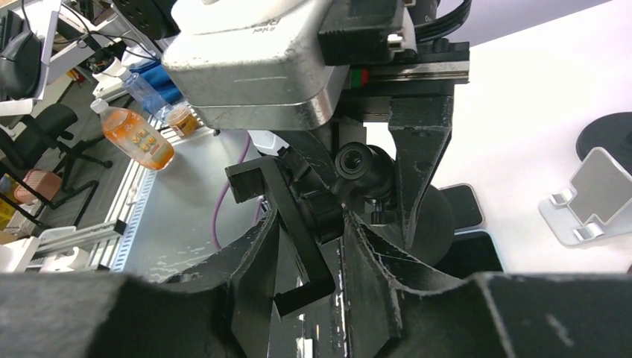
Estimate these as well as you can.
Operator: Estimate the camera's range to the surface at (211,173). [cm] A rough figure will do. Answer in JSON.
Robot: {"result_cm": 73}
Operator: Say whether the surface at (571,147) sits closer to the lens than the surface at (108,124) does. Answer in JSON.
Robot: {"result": true}
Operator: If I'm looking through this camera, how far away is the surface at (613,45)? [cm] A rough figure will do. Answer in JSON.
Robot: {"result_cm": 53}
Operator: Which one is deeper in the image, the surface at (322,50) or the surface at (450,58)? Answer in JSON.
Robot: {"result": "surface at (450,58)"}
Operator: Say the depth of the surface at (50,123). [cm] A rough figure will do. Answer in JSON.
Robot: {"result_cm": 229}
